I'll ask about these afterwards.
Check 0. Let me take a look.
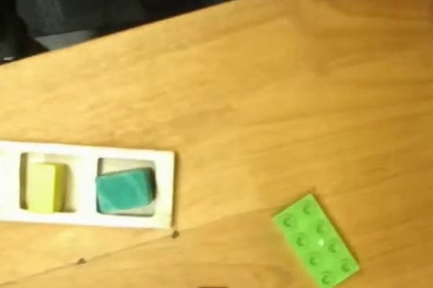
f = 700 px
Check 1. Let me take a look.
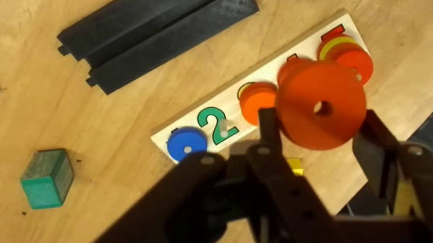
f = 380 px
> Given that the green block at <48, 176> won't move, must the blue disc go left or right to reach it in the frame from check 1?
left
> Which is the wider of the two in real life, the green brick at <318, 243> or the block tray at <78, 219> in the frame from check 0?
the block tray
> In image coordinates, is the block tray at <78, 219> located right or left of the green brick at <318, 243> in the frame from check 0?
left
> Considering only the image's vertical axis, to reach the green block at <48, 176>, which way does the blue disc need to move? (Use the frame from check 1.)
down
